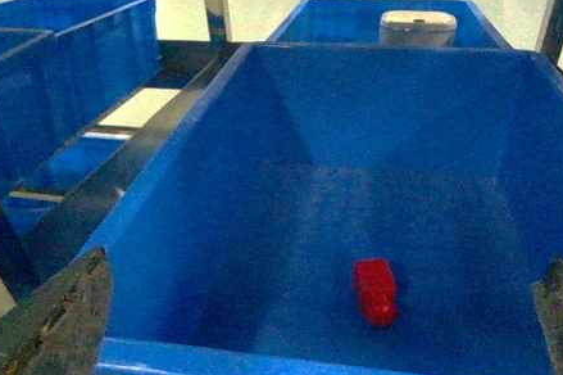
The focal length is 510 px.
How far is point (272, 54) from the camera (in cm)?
64.5
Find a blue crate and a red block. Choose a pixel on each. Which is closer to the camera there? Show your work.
Blue crate: at (318, 21), depth: about 103.3 cm
Red block: at (376, 288), depth: about 45.3 cm
Depths: 45.3 < 103.3
Closer: red block
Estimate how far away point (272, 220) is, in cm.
60.1
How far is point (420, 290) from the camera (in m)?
0.498
